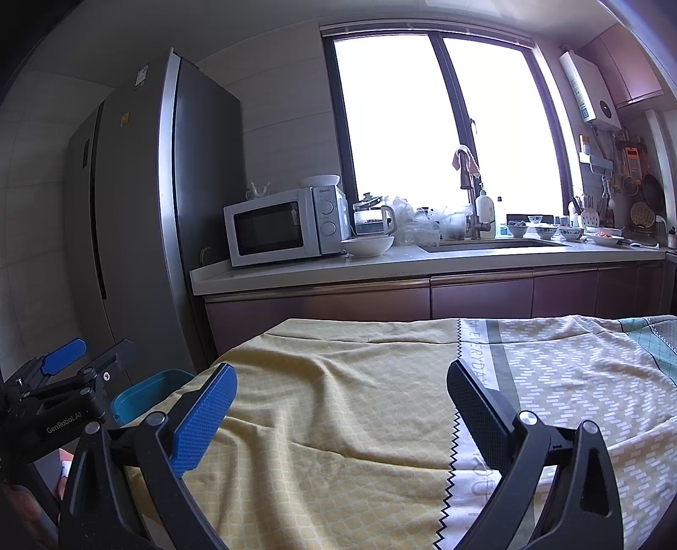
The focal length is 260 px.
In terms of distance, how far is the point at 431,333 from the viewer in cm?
41.1

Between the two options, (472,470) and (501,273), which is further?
(501,273)

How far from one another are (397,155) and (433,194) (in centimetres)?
28.2

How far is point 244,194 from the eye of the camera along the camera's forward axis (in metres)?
1.186

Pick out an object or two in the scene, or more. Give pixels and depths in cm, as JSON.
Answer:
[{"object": "cloth", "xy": [339, 423], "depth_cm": 23.8}, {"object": "bin", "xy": [140, 396], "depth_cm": 40.4}]

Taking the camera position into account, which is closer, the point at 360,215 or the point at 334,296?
the point at 334,296

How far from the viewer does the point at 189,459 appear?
63 mm

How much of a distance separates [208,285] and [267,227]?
0.301 metres

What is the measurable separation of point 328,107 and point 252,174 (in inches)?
20.92

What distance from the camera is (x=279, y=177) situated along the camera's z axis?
1190mm

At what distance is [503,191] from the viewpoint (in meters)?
1.167

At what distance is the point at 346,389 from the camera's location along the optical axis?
0.301m

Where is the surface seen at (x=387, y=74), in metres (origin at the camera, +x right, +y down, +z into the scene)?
(0.267, -1.241, 1.072)

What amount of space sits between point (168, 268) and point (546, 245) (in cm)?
145.2

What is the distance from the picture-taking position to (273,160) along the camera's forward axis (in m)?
1.171

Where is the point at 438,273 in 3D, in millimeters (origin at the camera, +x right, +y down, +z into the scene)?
(265, -53, 667)

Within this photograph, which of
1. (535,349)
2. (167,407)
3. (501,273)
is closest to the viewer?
(167,407)

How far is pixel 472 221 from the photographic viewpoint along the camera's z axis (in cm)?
104.8
